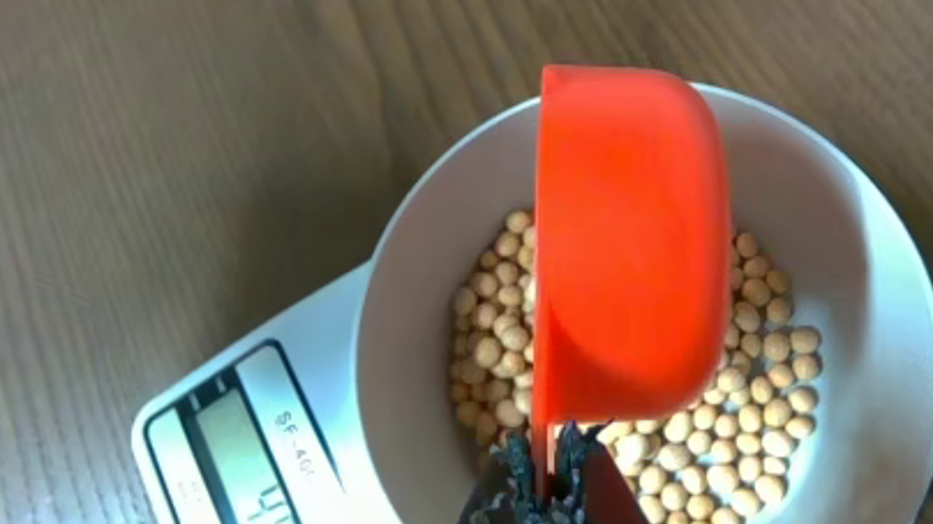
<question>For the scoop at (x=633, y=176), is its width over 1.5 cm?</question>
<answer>Yes</answer>
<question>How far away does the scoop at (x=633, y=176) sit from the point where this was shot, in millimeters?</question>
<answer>Approximately 98 mm</answer>
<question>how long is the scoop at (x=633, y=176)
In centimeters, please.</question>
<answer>Approximately 4.9 cm</answer>
